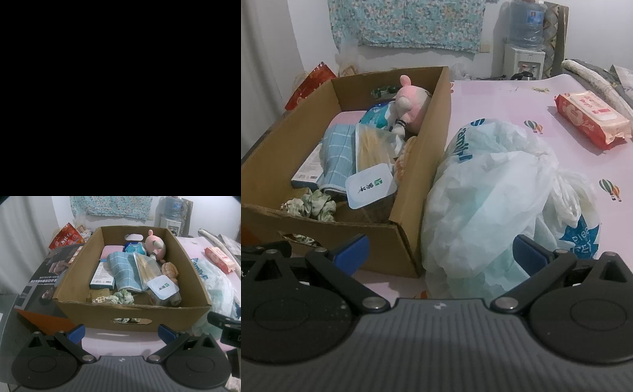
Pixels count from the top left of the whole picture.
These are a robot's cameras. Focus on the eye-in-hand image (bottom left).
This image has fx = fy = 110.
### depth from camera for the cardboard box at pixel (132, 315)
Approximately 7.7 in.

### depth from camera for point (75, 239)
Approximately 47.6 in.

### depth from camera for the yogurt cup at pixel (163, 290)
Approximately 9.6 in.

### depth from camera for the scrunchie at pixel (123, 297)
Approximately 10.3 in.

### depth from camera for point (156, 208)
Approximately 51.2 in.

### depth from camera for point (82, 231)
Approximately 56.9 in.

